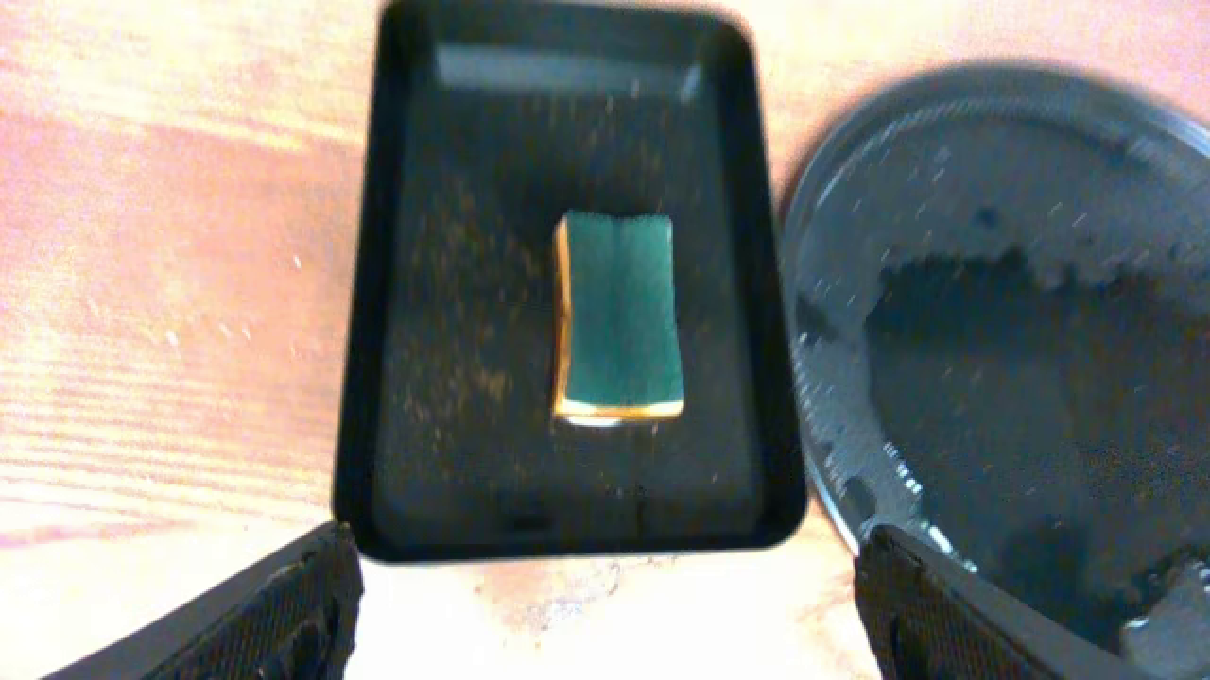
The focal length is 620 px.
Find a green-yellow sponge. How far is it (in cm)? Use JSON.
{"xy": [619, 316], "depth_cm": 27.1}
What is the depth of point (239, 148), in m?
0.301
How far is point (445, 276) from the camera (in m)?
0.295
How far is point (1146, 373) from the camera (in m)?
0.336
